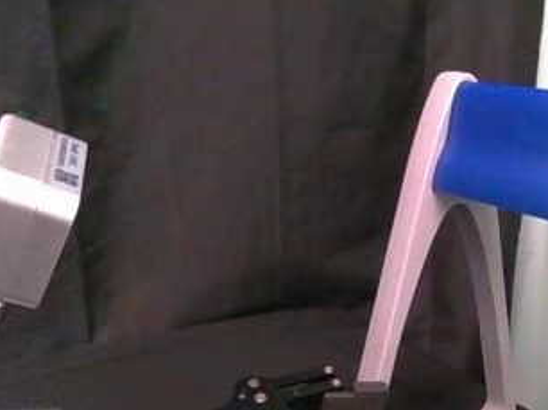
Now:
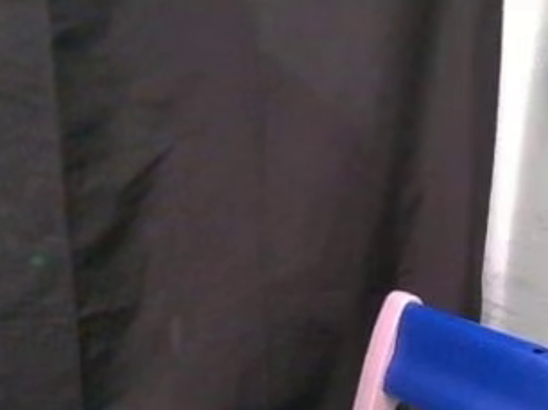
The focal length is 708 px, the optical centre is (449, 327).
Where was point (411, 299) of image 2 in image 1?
[464, 78]
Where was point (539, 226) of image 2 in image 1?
out of view
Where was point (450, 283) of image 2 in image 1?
hidden
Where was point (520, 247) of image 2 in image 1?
out of view
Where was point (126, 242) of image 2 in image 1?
[120, 58]
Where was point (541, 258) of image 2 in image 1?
out of view
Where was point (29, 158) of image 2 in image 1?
out of view
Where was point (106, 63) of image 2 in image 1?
out of view
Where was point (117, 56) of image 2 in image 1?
out of view
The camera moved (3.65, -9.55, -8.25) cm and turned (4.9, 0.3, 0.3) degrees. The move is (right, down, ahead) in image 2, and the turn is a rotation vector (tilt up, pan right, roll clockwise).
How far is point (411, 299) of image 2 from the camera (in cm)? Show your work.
In image 1: (464, 78)
Lens distortion: small
Corrected for the turn = (464, 78) rotated by (-4.9, -0.3, -0.3) degrees = (459, 144)
Parallax in y = 144 − 299 = -155 px
Pixels from centre = 144 − 327 = -183 px
Depth = (focal length × move down − pixels from centre × move ahead) / parallax = (708 × (-9.55) − (-183) × (-8.25)) / (-155) = (-6761.4 − 1509.75) / (-155) = -8271.15 / (-155) = 53.4 cm
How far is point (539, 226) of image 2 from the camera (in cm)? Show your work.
In image 1: out of view, so can't triangulate
Depth by eye ≈ 94.8 cm
